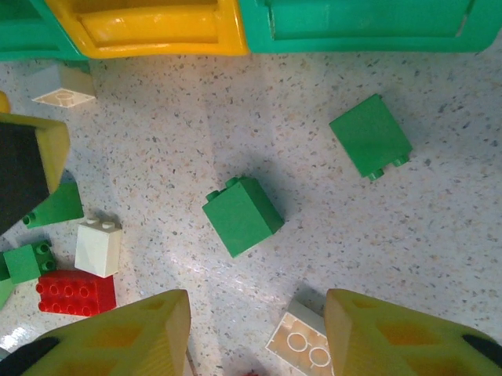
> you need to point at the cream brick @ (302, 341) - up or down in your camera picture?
Down
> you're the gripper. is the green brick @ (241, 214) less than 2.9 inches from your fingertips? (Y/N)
N
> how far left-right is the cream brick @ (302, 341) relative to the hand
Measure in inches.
Right: 1.2 inches
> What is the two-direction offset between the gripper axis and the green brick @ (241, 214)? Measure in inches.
Left: 0.3 inches, down: 0.9 inches
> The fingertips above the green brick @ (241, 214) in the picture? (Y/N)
N
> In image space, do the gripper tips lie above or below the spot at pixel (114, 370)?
Above
